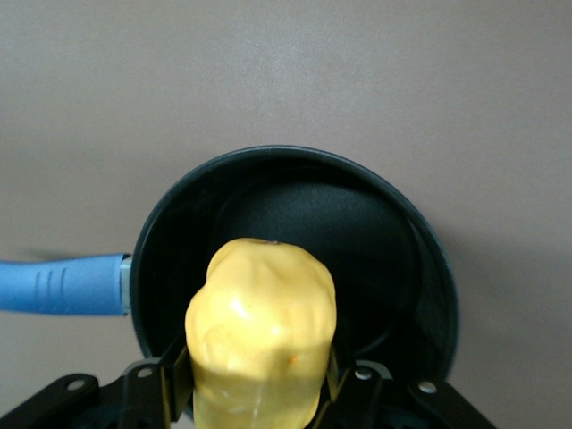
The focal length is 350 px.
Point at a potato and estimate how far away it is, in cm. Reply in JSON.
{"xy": [261, 332], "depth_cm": 12.1}
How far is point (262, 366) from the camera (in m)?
0.121
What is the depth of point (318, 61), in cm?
23.6
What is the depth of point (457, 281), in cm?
23.9
